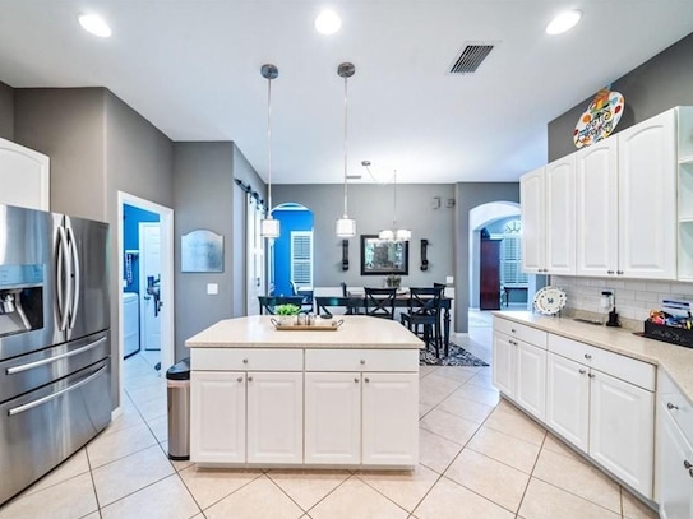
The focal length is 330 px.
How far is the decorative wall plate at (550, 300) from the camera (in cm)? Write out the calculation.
Edges: (533, 300), (566, 300)
True span ≈ 30.7 cm
Span in pixels = 566 − 533 = 33 px
Depth = focal length × true span ÷ span in pixels = 330 × 30.7 ÷ 33 = 307.0 cm
